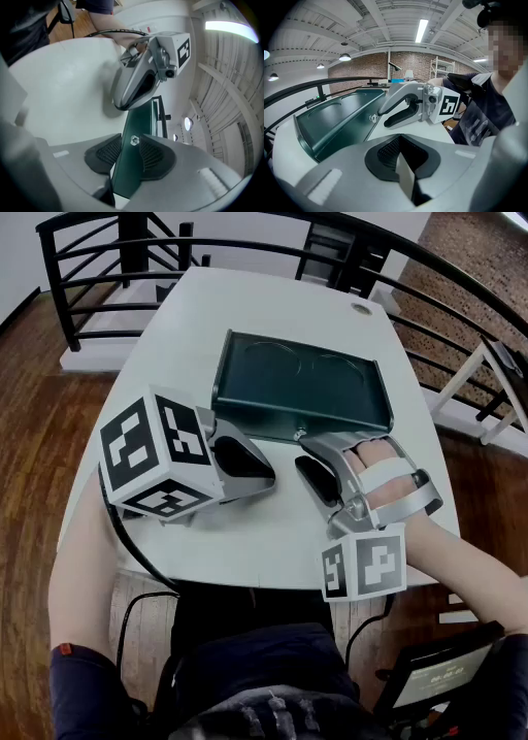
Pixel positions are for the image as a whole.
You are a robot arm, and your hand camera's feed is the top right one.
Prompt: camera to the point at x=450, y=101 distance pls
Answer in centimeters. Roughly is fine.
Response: 12 centimeters

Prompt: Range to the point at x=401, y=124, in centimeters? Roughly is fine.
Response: 15 centimeters

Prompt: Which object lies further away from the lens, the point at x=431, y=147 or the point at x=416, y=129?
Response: The point at x=416, y=129

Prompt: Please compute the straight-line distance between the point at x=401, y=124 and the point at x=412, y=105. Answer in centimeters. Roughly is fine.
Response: 6 centimeters

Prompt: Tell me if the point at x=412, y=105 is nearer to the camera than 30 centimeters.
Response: Yes

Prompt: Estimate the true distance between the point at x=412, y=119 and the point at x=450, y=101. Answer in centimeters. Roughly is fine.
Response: 11 centimeters

